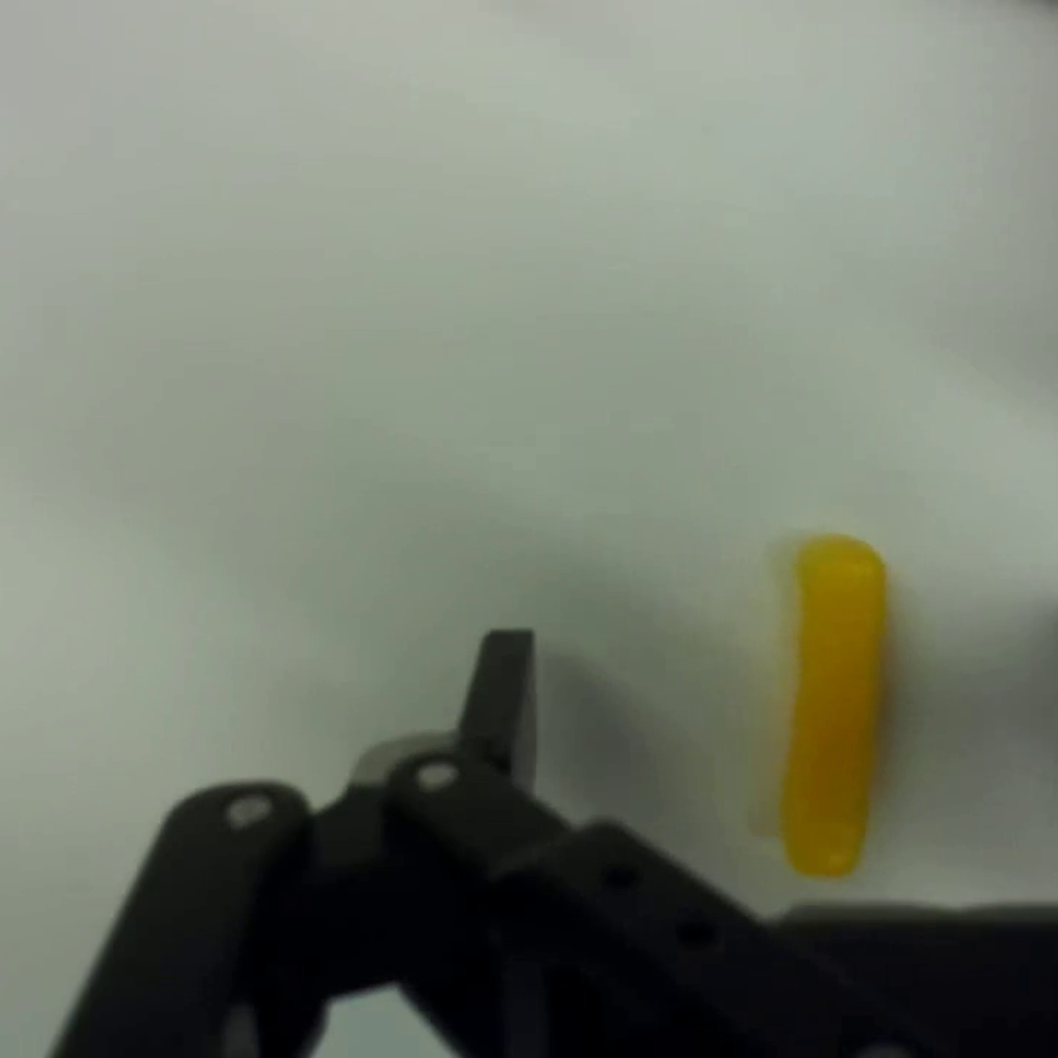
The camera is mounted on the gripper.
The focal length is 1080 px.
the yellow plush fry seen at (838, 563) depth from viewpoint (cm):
16
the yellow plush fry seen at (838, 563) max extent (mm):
53
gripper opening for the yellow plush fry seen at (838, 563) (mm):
12
